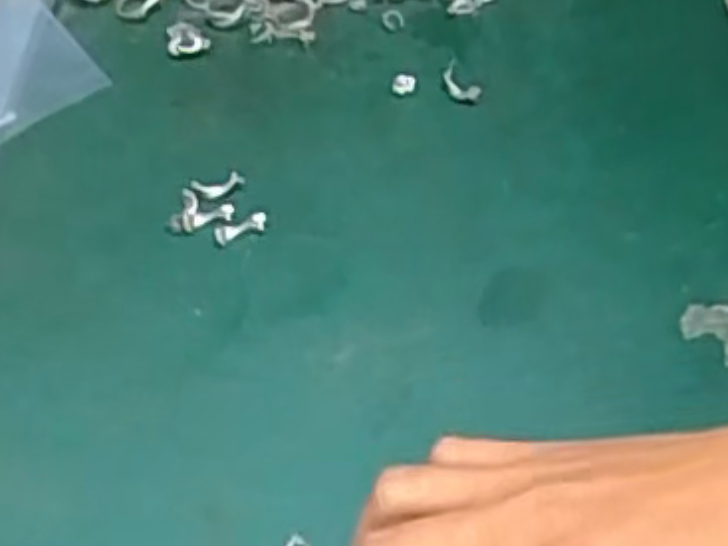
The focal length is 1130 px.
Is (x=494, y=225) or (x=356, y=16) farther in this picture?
(x=356, y=16)

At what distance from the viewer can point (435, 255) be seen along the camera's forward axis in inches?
16.86

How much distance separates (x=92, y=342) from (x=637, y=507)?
0.220 m

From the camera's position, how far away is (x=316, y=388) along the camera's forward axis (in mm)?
390

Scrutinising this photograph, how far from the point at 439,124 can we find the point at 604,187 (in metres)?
0.081

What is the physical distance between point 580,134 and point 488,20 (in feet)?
0.307

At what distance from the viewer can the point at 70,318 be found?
0.427m

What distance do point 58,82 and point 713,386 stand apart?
315mm

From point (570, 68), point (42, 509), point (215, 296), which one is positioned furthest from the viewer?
point (570, 68)

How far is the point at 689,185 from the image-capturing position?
43.9 cm

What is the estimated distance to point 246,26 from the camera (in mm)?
537

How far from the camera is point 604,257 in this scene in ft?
1.372

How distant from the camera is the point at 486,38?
1.706 feet

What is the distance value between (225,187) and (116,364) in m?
0.090

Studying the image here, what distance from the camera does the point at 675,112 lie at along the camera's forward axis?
0.468 metres

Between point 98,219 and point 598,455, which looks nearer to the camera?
point 598,455

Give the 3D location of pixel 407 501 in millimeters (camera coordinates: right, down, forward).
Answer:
(12, 59, 299)

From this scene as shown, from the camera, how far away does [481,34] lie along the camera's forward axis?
52.3 cm

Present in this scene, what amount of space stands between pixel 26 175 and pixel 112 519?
0.582ft

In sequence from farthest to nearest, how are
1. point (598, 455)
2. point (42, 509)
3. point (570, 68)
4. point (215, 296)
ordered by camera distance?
point (570, 68), point (215, 296), point (42, 509), point (598, 455)

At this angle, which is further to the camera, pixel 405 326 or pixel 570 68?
pixel 570 68

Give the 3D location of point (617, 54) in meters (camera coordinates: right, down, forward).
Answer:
(0.115, -0.099, 0.502)

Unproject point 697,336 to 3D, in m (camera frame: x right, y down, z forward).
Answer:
(0.114, 0.022, 0.387)
